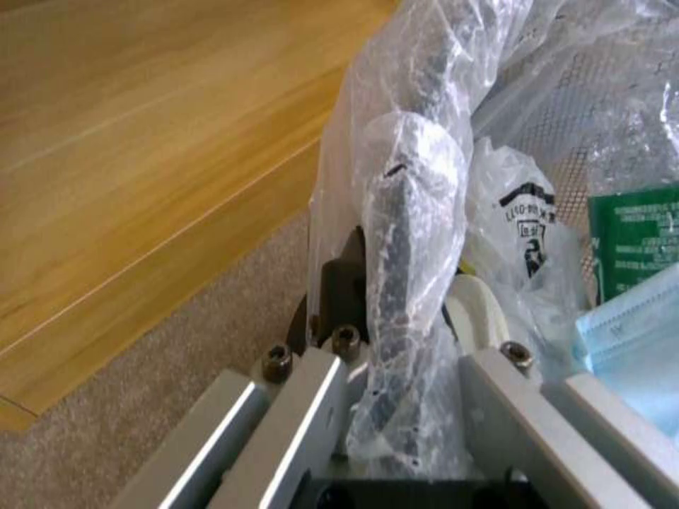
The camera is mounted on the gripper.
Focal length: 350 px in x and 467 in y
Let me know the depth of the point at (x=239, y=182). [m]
Around 0.347 m.
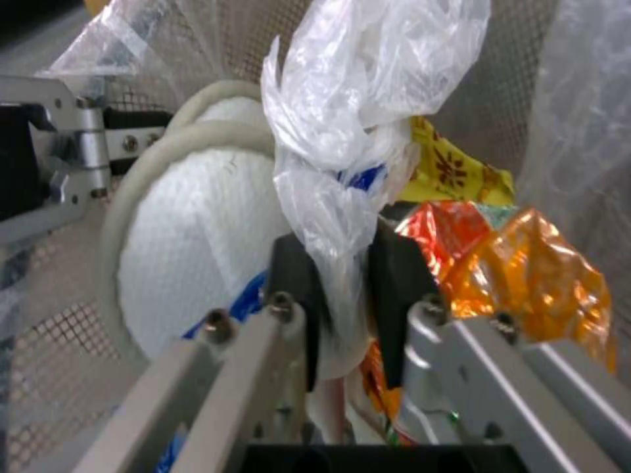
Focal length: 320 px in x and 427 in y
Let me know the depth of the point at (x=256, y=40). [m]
Around 0.366 m.
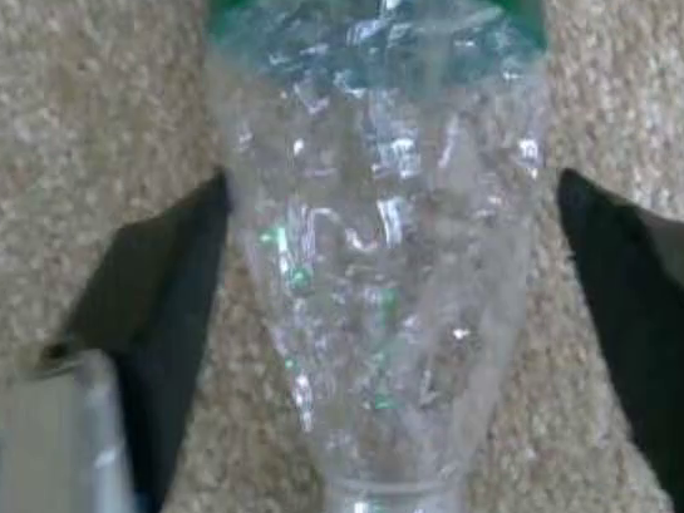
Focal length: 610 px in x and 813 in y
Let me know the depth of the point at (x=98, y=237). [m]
Around 0.143 m.
